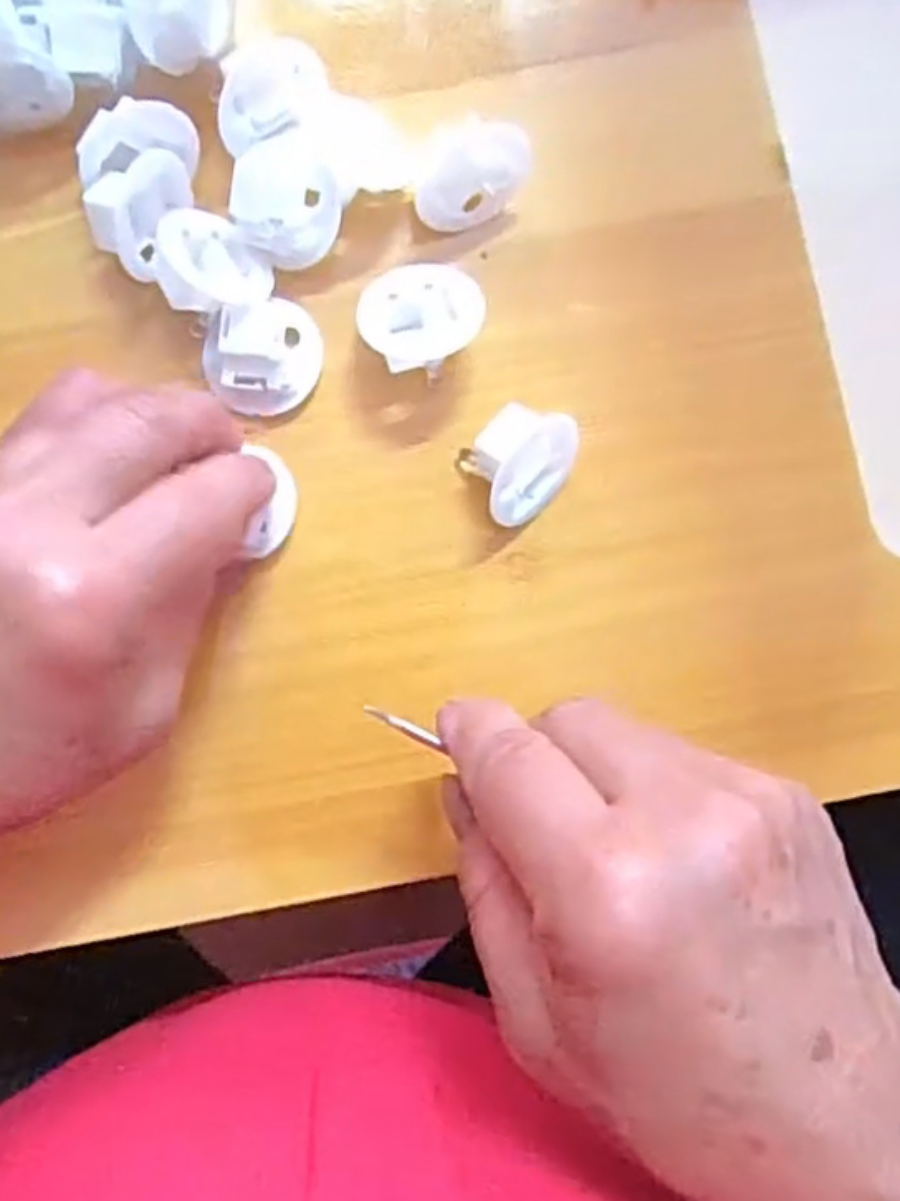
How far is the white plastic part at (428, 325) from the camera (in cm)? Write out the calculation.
Edge pixels: (355, 316), (485, 316)
True size ≈ 3.6 cm
Apparent size = 485 - 355 = 130 px
Focal length ≈ 1040 px
Distance from the camera = focal length · true size / apparent size = 1040 · 3.6 / 130 = 28.8 cm
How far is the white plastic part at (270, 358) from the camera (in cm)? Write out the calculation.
Edge pixels: (201, 358), (324, 358)
True size ≈ 3.4 cm
Apparent size = 324 - 201 = 123 px
Distance from the camera = focal length · true size / apparent size = 1040 · 3.4 / 123 = 28.7 cm
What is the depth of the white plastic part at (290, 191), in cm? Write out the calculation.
Edge pixels: (251, 147), (324, 257)
True size ≈ 3.6 cm
Apparent size = √((324 - 251)² + (257 - 147)²) = 132 px
Distance from the camera = focal length · true size / apparent size = 1040 · 3.6 / 132 = 28.4 cm
